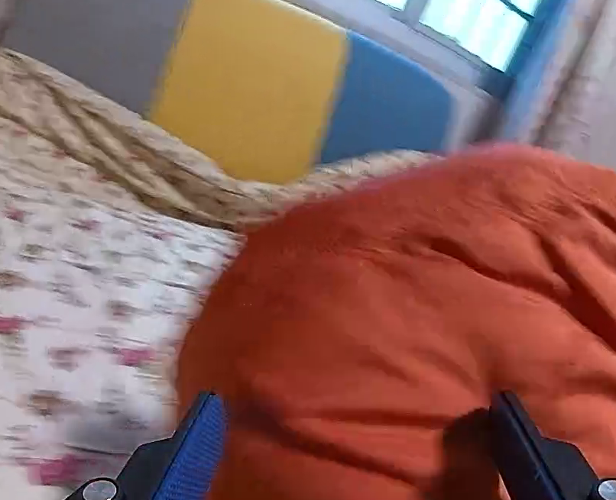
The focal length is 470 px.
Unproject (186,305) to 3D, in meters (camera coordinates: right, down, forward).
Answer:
(-0.107, 0.047, 0.400)

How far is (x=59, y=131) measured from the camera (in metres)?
0.802

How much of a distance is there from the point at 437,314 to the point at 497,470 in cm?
4.2

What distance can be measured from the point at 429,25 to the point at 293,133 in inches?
30.56

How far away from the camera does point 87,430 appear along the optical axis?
0.806 ft

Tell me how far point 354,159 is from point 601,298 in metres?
1.021

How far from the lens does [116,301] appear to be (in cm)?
36.4

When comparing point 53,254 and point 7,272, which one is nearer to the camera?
point 7,272

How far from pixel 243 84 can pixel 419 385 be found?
945mm

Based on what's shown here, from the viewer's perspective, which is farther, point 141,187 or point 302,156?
point 302,156

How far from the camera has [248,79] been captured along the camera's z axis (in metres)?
0.955

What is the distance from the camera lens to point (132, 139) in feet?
2.765

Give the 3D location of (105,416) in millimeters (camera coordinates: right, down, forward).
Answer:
(-129, 101, 263)

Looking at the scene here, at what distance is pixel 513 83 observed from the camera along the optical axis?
1549 millimetres

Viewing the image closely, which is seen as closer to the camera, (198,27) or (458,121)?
(198,27)

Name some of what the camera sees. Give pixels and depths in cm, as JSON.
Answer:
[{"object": "jacket", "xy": [473, 382], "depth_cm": 10.5}]

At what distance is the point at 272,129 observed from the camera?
39.39 inches

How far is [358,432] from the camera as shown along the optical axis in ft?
0.330
